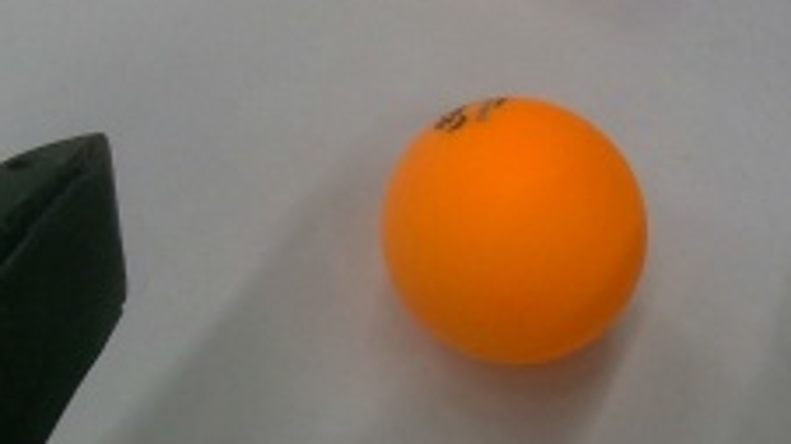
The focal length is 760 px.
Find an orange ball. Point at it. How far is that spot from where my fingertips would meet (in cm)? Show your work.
Where the fingertips would meet: at (457, 165), depth: about 11.4 cm
Orange ball: at (512, 211), depth: about 10.1 cm
Forward = object depth - fingertip depth = 10.1 - 11.4 = -1.3 cm
Right of the fingertips: about 0.6 cm
Down from the fingertips: about 0.5 cm
Total distance = sqrt(forward^2 + right^2 + down^2) = sqrt((-1.3)^2 + 0.6^2 + 0.5^2) = 1.5 cm
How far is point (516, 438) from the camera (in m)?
0.12
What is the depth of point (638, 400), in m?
0.12
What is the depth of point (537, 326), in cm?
10.4
